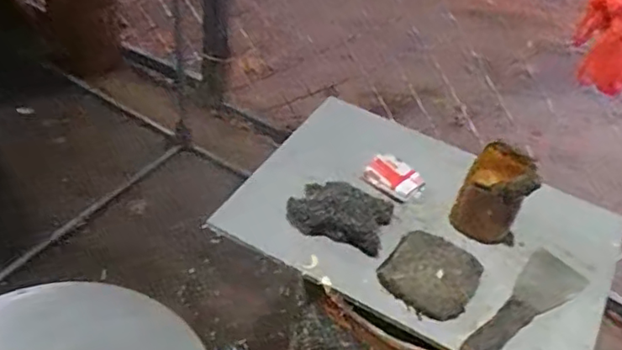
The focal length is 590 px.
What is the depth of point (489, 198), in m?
0.736
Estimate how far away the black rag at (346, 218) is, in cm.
77.6
